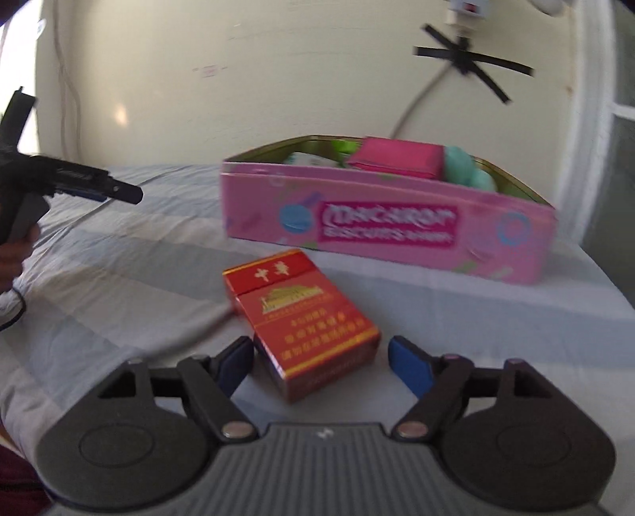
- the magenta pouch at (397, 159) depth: 27.6 centimetres.
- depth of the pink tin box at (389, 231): 21.2 centimetres.
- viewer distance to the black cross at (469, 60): 36.5 centimetres.
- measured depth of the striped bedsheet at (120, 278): 19.8 centimetres.
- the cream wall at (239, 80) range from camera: 46.7 centimetres.
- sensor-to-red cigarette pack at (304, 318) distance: 12.6 centimetres.
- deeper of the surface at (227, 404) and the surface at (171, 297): The surface at (171, 297).
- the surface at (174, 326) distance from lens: 15.9 centimetres.
